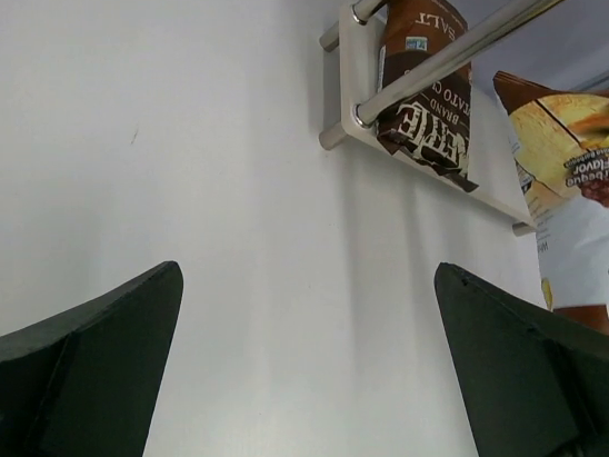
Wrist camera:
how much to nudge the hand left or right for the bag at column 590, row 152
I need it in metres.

0.211 m right.

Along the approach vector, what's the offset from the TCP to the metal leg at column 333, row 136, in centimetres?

32.5 cm.

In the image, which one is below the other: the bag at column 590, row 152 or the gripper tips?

The gripper tips.

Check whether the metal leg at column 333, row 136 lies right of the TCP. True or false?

True.

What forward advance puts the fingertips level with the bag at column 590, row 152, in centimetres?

17.2 cm.

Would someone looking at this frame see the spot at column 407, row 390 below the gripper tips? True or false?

True.

